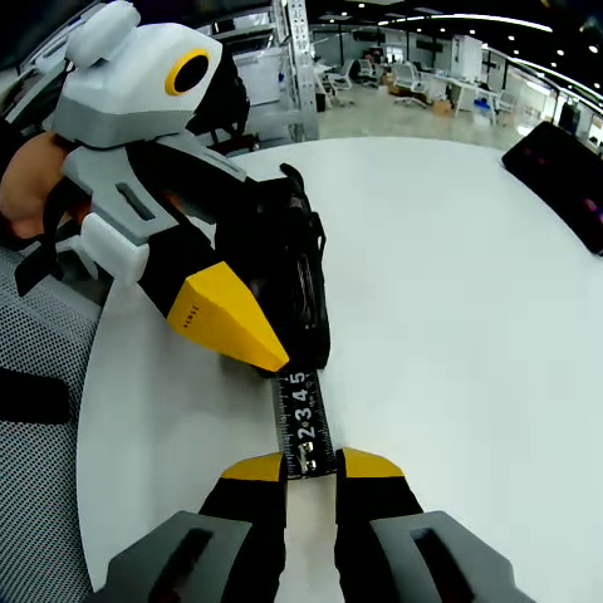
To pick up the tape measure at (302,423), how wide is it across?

roughly 0.9 inches

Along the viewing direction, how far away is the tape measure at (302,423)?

4.4 inches from the camera.

